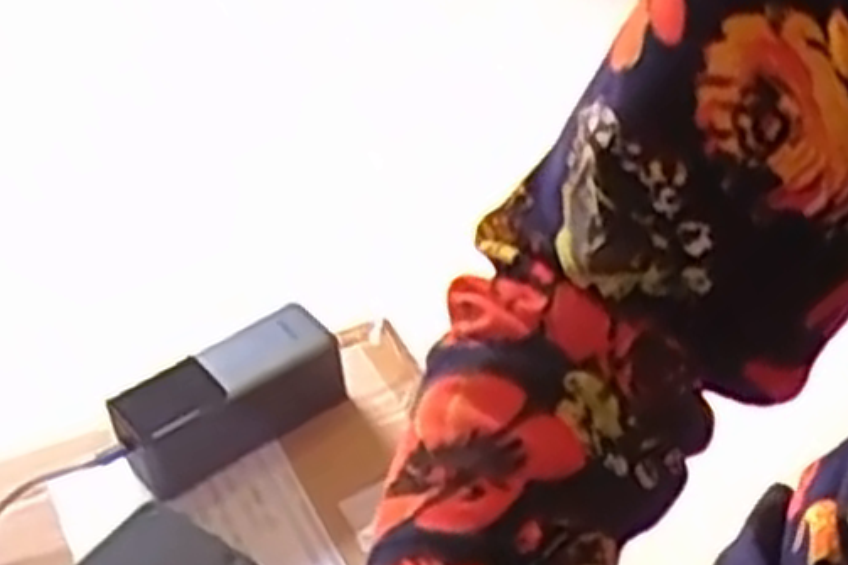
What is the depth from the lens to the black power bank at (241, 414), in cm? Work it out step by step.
Edge pixels: (129, 458), (339, 345)
Actual span across the line of sight ≈ 14.1 cm
Span in pixels = √((339 − 129)² + (458 − 345)²) = 238 px
Focal length ≈ 1250 px
Depth = focal length × actual span ÷ span in pixels = 1250 × 14.1 ÷ 238 = 74.1 cm
